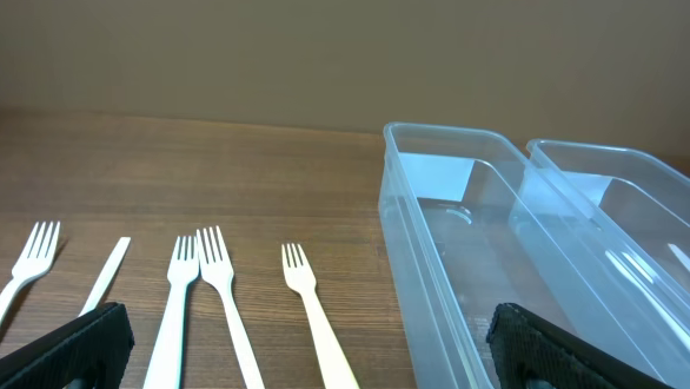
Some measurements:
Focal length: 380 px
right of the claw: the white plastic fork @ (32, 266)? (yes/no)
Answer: no
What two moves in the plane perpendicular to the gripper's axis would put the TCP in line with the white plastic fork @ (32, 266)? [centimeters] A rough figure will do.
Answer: The alignment correction needed for the white plastic fork @ (32, 266) in the gripper's own frame is 24 centimeters left and 13 centimeters down.
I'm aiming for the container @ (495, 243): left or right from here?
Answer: Aligning the TCP with the container @ (495, 243) requires a shift to the right.
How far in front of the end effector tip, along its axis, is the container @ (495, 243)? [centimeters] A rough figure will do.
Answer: Counting only the direction the gripper points, the container @ (495, 243) is ahead of the jaw tips by 27 centimeters.
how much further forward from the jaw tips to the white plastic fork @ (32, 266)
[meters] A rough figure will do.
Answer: In the pointing direction, the distance still to close between the jaws and the white plastic fork @ (32, 266) is 0.19 meters.
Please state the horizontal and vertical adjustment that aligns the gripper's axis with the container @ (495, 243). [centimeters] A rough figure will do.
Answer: In the end effector's frame, pointing the fingers straight at the container @ (495, 243) calls for a shift of 19 centimeters right and 16 centimeters down.
